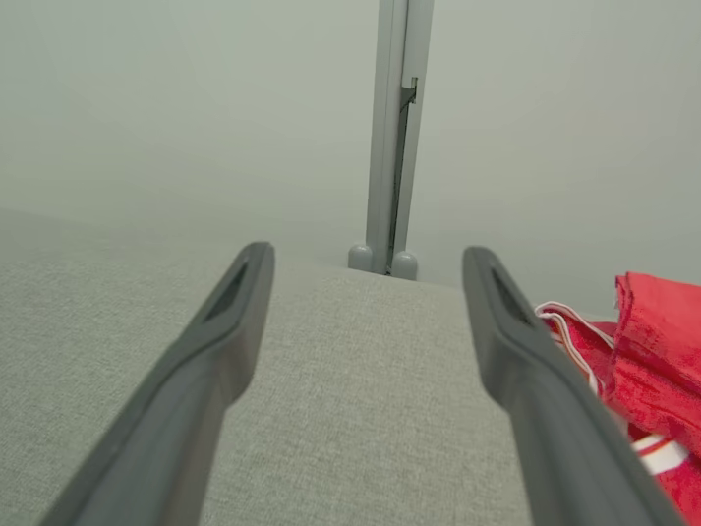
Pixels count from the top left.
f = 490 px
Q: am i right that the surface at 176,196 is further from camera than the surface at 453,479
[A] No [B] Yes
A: [B] Yes
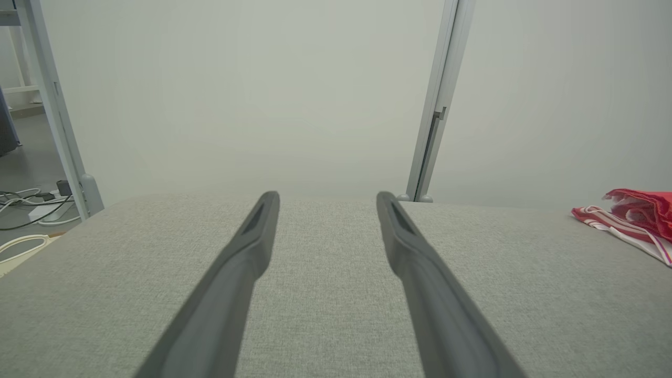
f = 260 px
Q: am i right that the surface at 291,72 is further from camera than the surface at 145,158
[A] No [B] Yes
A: [A] No
